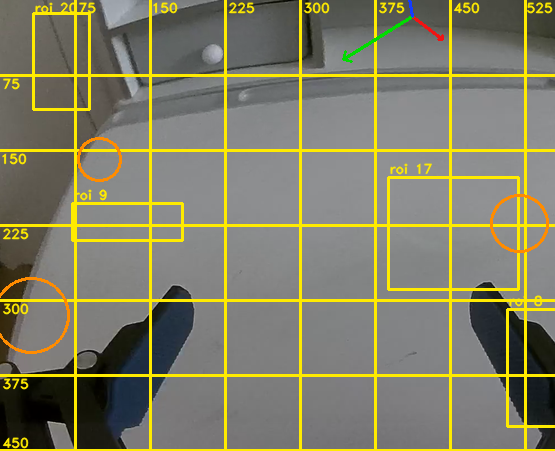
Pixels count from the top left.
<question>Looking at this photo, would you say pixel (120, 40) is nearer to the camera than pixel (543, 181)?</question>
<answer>No</answer>
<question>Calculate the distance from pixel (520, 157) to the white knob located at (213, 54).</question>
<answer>37 centimetres</answer>
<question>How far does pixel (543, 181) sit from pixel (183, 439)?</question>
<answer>34 centimetres</answer>
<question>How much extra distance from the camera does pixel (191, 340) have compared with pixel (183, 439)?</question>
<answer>4 centimetres</answer>
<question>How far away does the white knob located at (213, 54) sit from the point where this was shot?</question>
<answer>38 centimetres</answer>
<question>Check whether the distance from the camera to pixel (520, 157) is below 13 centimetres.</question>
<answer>No</answer>
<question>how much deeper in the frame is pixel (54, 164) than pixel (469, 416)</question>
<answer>58 centimetres</answer>
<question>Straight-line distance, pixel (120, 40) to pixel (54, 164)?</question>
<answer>52 centimetres</answer>
